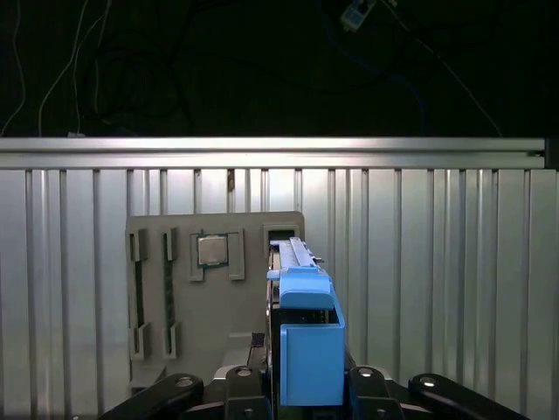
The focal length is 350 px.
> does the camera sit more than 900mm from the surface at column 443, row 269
No
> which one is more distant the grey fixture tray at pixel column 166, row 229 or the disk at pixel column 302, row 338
grey fixture tray
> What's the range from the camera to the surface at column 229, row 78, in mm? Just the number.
1173
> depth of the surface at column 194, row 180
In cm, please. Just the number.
41.1
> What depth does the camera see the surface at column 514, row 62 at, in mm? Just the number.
1208
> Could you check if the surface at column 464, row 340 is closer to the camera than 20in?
Yes
